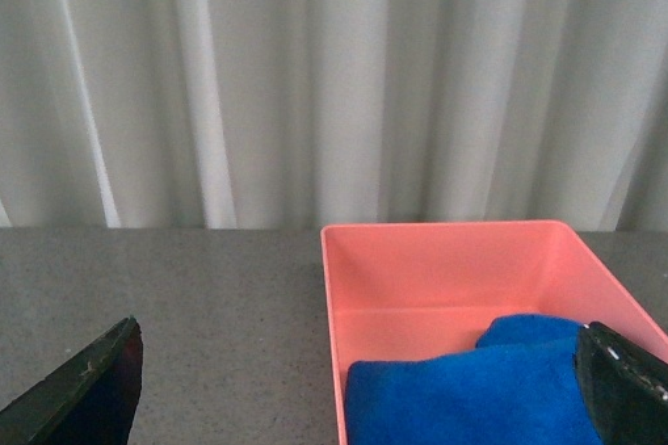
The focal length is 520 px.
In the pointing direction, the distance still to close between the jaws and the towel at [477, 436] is 15.8 cm.
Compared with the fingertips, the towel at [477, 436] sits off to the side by 10.8 cm right.
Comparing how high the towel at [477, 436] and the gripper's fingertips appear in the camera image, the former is lower.
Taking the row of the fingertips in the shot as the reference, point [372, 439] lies below it.
